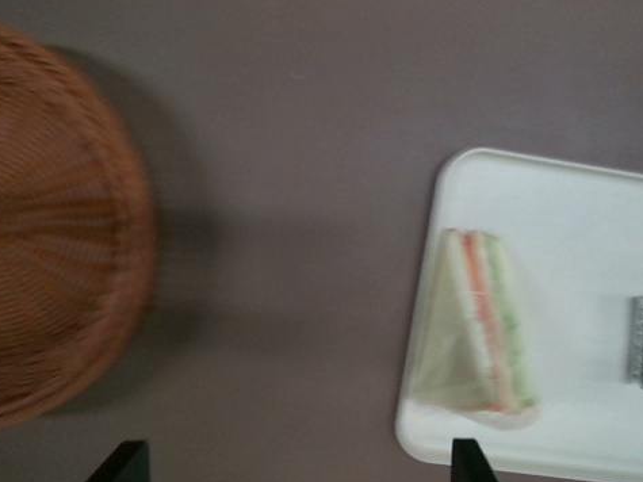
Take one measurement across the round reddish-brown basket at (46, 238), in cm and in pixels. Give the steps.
Real span ≈ 25.5 cm
Edge pixels: (45, 49), (45, 410)
Span in pixels = 410 - 49 = 361 px
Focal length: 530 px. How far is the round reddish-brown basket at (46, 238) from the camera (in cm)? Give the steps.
Distance from the camera = focal length * real span / span in pixels = 530 * 25.5 / 361 = 37.4 cm
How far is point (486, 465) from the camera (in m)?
0.126
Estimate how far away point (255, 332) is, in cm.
43.4
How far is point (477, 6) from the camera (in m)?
0.413
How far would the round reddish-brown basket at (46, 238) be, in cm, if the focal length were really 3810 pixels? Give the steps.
Distance from the camera = focal length * real span / span in pixels = 3810 * 25.5 / 361 = 269.1 cm
